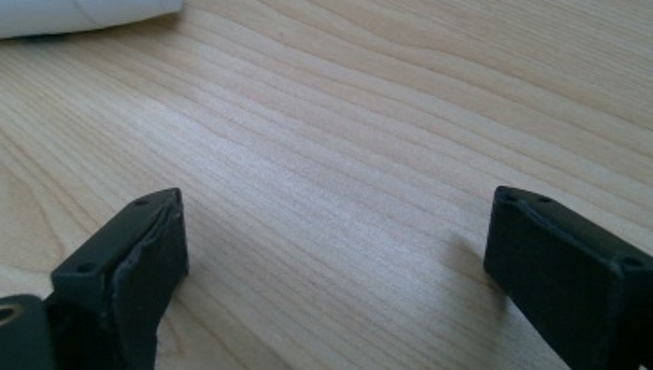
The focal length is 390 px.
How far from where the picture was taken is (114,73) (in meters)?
0.131

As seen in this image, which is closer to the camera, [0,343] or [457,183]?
[0,343]

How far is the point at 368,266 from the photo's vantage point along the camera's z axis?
4.09 inches

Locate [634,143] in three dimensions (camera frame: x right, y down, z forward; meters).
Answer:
(0.096, -0.013, 0.128)

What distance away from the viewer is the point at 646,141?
128 mm

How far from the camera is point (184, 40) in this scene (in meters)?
0.140

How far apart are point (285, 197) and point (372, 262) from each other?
0.099ft

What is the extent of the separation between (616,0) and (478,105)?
8.6 centimetres

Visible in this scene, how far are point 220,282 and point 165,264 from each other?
2.7 centimetres

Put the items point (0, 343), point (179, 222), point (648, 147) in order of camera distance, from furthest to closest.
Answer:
point (648, 147)
point (179, 222)
point (0, 343)

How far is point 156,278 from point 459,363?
0.071 m

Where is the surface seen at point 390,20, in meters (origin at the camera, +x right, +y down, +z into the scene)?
(0.024, -0.063, 0.150)

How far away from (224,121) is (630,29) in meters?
0.156

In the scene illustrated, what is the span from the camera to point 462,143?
12.4cm

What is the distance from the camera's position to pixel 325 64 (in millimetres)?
138

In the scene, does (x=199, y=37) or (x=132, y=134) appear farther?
(x=199, y=37)

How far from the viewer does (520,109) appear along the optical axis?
13.2 centimetres

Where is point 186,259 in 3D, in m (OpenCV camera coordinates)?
(-0.036, 0.019, 0.100)

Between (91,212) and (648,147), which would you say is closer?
(91,212)

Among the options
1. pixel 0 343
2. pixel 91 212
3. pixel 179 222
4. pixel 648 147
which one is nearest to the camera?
pixel 0 343

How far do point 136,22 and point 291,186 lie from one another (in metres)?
0.092

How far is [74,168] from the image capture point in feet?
0.369

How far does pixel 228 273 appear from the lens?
101 millimetres
